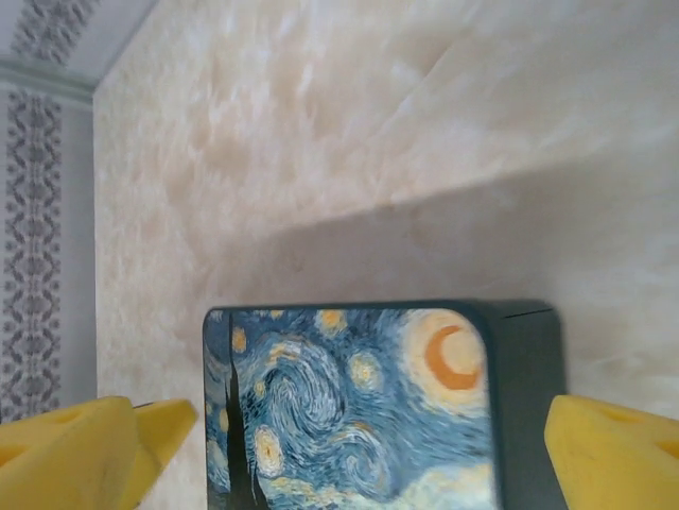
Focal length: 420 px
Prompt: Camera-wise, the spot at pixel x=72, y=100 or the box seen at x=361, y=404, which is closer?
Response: The box seen at x=361, y=404.

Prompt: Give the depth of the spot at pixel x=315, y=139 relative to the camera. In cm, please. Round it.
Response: 29 cm.

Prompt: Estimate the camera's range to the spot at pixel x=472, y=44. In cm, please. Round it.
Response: 21 cm.

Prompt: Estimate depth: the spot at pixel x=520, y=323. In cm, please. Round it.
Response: 15 cm.

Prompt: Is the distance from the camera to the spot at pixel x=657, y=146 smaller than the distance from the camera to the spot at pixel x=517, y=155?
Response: Yes.

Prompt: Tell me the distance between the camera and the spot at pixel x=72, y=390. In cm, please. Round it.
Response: 64 cm.

